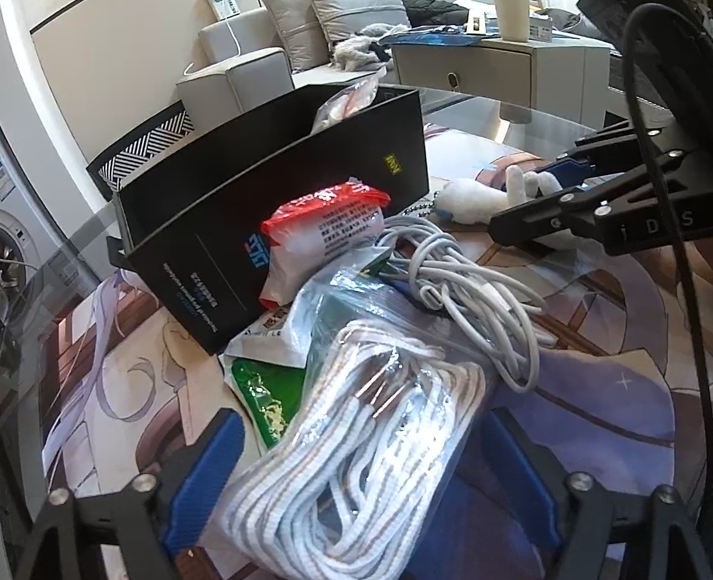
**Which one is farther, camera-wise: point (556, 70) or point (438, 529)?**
Point (556, 70).

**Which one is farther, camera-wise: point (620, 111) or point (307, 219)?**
Point (620, 111).

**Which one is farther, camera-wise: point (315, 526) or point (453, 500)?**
Point (453, 500).

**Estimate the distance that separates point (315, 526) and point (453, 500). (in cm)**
5.2 centimeters.

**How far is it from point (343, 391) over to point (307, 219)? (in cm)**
6.4 centimeters.

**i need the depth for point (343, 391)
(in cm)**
10.3 centimeters.

